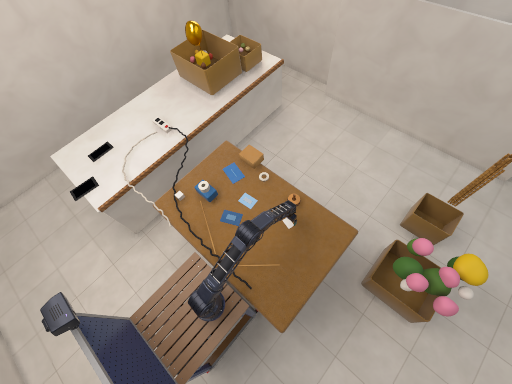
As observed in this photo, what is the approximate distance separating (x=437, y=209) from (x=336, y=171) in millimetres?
1097

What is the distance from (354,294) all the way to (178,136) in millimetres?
2377

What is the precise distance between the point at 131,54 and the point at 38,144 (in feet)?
5.463

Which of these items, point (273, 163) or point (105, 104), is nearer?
point (273, 163)

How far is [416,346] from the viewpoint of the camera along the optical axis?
2.179 meters

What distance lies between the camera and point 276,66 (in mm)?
3065

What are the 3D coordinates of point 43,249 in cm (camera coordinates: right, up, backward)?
(-247.4, -66.9, -293.8)

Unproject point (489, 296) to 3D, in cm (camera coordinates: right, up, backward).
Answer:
(213.9, -95.7, -231.1)

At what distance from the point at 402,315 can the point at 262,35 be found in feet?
13.808

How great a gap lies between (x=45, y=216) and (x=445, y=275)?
4.175 m

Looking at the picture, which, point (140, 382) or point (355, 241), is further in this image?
point (355, 241)

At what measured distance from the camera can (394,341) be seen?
2.210m

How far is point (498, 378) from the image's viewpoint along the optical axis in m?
2.030

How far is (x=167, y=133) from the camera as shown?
271.1cm

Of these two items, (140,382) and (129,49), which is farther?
(129,49)

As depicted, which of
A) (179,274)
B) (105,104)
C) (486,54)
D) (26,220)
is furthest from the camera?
(105,104)

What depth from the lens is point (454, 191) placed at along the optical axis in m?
2.835

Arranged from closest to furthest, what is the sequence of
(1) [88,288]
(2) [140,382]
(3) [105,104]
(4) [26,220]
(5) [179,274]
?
(2) [140,382], (5) [179,274], (1) [88,288], (4) [26,220], (3) [105,104]

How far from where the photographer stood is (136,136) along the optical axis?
8.956ft

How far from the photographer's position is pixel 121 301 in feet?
8.456

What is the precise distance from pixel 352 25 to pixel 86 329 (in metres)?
3.509

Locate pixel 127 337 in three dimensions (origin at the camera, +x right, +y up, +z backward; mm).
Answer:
(-751, -851, -1475)

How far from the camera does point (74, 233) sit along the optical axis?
3003 millimetres
